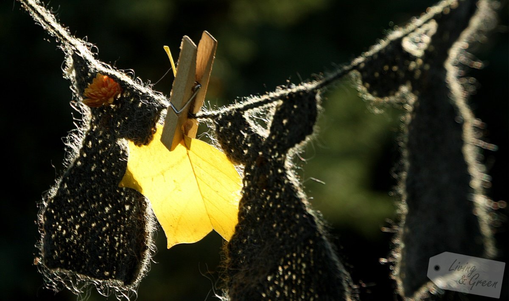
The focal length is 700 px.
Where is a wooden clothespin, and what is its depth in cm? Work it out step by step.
Position in the image: (188, 89)
Opposite edges: (171, 150), (204, 31)
Size in the image = √((204 - 171)² + (150 - 31)²) = 123 px
Real size ≈ 6.9 cm
Distance from the camera = focal length · real size / size in the image = 700 · 6.9 / 123 = 39.3 cm
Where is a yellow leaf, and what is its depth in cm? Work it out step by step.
Position in the image: (186, 188)
Opposite edges: (129, 145), (235, 224)
Size in the image = √((235 - 129)² + (224 - 145)²) = 132 px
Real size ≈ 7.7 cm
Distance from the camera = focal length · real size / size in the image = 700 · 7.7 / 132 = 40.8 cm
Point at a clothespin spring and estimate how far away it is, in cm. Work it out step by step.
Position in the image: (188, 101)
Opposite edges: (174, 111), (201, 85)
Size in the image = √((201 - 174)² + (111 - 85)²) = 37 px
Real size ≈ 2.1 cm
Distance from the camera = focal length · real size / size in the image = 700 · 2.1 / 37 = 39.7 cm
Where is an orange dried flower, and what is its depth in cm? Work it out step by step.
Position in the image: (101, 91)
Opposite edges: (83, 102), (117, 82)
Size in the image = √((117 - 83)² + (102 - 82)²) = 39 px
Real size ≈ 2.3 cm
Distance from the camera = focal length · real size / size in the image = 700 · 2.3 / 39 = 41.3 cm
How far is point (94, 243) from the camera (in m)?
0.440
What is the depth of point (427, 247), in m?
0.329
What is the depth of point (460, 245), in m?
0.321
